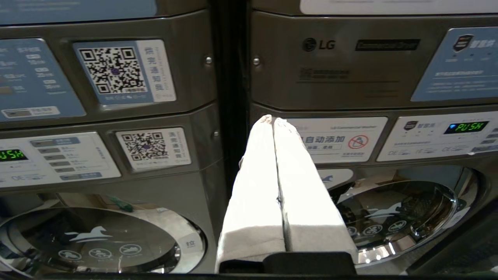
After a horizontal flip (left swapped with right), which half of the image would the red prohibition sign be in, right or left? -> Left.
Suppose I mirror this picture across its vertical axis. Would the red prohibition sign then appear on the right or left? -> Left.
